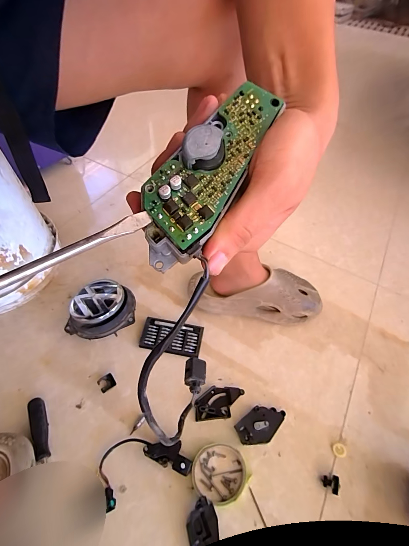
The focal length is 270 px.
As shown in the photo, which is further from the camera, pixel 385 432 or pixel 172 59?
pixel 385 432

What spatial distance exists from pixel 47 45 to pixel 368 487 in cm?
72.6

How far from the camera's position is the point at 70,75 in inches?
11.32

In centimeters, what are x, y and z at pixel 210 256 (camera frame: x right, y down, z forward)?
(0.3, -0.9, 14.9)

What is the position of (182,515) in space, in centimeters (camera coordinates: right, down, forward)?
(-3.3, 36.7, 41.3)

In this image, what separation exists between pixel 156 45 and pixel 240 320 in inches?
19.74

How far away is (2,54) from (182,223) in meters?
0.286

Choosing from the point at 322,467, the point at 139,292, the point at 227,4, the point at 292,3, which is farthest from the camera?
the point at 139,292

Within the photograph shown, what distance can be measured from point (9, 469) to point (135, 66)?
22.20 inches

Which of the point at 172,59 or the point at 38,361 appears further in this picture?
the point at 38,361

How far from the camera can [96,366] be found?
1.764ft

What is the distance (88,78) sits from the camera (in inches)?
11.45

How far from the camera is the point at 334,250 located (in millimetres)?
762

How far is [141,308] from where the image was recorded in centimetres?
61.9

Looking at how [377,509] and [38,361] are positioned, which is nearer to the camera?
[377,509]

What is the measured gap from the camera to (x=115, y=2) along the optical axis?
25.0cm

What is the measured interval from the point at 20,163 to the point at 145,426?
0.445 m

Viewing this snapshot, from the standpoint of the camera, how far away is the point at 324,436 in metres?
0.485

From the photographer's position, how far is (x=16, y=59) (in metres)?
0.268

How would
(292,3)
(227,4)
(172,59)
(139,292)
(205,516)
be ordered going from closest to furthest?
(292,3) < (227,4) < (172,59) < (205,516) < (139,292)

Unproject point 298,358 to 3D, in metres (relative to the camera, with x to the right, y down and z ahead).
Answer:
(0.195, 0.176, 0.565)

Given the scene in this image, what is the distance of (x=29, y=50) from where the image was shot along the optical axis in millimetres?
266

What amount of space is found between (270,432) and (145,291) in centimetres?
38.4
